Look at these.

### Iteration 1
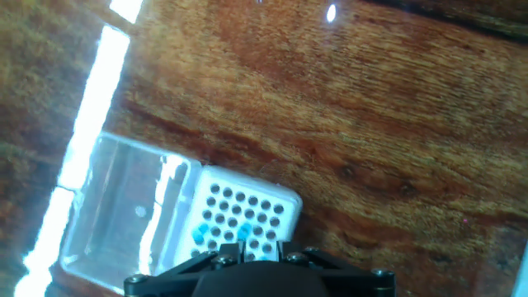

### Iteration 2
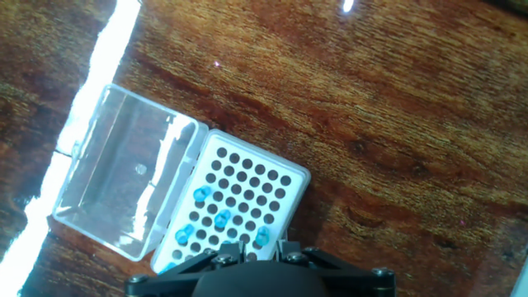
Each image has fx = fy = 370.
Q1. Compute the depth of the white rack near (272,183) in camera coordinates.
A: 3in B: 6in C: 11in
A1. C

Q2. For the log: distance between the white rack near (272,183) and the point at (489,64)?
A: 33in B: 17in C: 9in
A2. C

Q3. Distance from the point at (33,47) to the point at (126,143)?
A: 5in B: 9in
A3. A

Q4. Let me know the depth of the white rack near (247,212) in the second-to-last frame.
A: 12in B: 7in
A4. A

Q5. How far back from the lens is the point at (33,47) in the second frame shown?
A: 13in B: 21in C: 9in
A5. A

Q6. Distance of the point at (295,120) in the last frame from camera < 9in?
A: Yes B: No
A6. B

